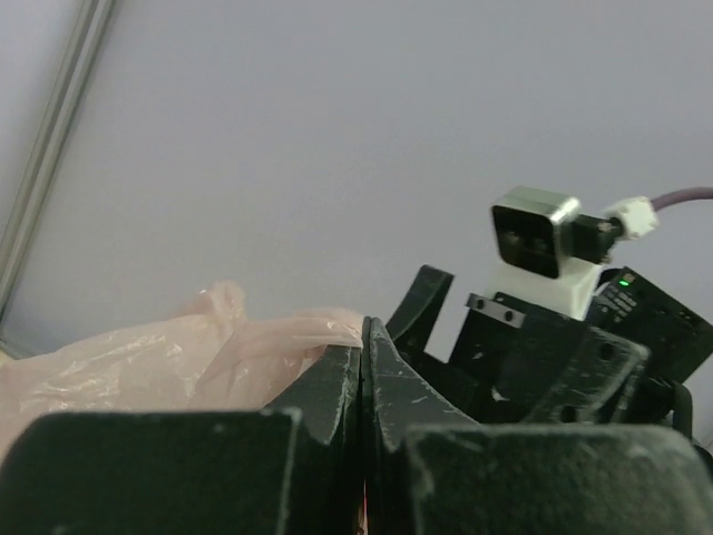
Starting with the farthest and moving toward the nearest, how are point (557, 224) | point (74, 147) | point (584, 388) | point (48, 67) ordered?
point (74, 147), point (48, 67), point (557, 224), point (584, 388)

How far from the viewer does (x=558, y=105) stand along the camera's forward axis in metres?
0.594

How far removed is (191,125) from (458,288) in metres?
0.443

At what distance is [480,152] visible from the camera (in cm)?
62.4

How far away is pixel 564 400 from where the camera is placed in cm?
20.2

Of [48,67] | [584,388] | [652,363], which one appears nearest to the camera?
[584,388]

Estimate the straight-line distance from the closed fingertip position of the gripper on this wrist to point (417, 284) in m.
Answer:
0.149

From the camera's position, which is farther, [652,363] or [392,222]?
[392,222]

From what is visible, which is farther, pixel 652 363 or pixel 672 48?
pixel 672 48

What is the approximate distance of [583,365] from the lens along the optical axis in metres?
0.207

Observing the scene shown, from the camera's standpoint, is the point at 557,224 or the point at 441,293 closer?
the point at 557,224

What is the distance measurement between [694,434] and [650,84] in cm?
48.2

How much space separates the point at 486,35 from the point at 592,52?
12.9cm

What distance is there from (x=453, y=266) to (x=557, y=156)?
0.195m

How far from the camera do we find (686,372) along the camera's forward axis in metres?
0.293

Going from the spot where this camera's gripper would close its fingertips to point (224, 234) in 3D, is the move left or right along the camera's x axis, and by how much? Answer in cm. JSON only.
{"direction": "left", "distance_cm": 19.8}

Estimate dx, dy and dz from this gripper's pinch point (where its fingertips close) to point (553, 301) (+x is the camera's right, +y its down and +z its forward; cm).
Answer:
(10.4, -0.1, 10.7)

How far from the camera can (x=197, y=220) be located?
719 millimetres

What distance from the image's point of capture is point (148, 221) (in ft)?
2.409

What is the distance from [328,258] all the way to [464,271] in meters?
0.193

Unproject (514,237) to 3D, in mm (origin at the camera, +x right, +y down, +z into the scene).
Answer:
(86, -16, 261)

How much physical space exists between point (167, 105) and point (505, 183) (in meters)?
0.482

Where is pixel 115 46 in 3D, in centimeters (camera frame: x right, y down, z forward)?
(-34.0, -31.2, 67.7)

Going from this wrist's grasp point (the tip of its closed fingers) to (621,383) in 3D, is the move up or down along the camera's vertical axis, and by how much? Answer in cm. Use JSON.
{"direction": "down", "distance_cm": 3.0}

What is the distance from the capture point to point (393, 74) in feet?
2.035

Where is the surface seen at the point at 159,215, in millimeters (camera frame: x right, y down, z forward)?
(-297, -78, 729)

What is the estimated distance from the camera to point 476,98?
2.000ft
